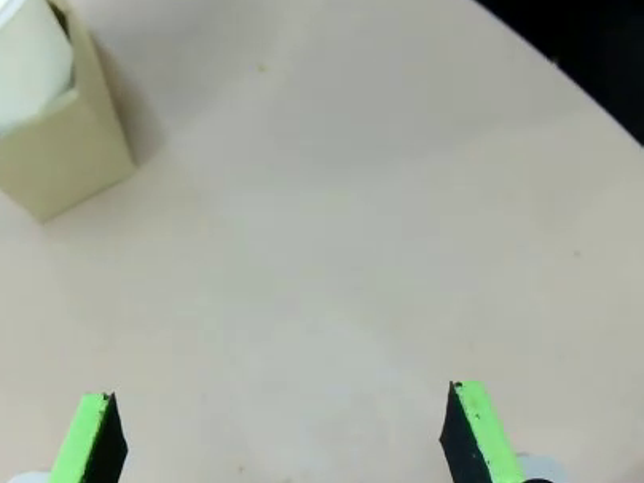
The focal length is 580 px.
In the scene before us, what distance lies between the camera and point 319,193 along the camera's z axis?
36.4cm

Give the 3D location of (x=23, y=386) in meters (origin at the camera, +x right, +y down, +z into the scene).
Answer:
(-0.190, 0.094, 0.330)

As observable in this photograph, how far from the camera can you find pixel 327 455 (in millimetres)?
297

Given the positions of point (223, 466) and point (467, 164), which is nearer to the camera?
point (223, 466)

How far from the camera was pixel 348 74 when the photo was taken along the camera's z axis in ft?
1.32

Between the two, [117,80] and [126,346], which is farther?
[117,80]

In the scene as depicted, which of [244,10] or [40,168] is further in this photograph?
[244,10]

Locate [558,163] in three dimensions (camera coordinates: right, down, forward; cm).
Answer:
(15.5, -5.0, 35.5)

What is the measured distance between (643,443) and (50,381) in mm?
357

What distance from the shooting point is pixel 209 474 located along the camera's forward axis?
0.30m

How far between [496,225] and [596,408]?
124 millimetres

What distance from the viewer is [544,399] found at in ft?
0.97

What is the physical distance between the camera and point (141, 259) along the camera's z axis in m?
0.36

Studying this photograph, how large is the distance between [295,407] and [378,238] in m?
0.11

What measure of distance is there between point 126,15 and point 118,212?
0.20 meters

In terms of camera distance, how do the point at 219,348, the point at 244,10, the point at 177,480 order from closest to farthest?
1. the point at 177,480
2. the point at 219,348
3. the point at 244,10

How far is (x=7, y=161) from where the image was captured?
0.32 m

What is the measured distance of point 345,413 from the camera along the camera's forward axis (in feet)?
1.00

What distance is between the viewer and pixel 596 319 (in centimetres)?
31.2

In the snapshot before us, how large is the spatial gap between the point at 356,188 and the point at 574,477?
0.21 metres

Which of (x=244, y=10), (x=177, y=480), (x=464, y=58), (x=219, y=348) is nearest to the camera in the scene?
(x=177, y=480)

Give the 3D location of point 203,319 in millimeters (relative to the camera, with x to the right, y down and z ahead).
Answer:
(-70, 46, 337)

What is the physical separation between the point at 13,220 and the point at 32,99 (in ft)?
0.41
